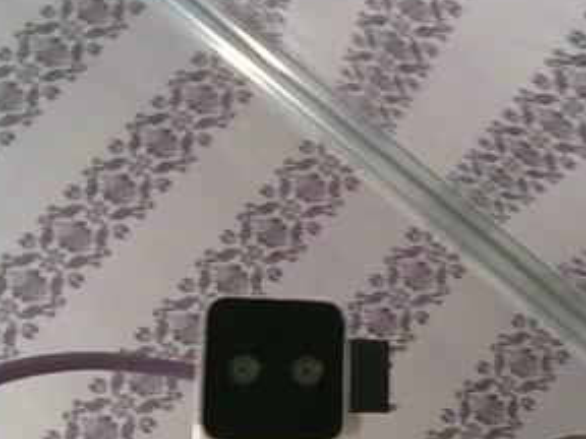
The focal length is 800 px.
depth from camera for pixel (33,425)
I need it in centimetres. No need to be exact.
71 cm.

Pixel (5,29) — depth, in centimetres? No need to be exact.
80 cm.

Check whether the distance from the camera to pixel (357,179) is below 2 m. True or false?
True.

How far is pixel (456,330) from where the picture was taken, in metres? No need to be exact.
0.76 m.

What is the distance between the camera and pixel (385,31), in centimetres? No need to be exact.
64 cm.

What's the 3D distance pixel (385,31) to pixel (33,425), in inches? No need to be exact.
18 in.

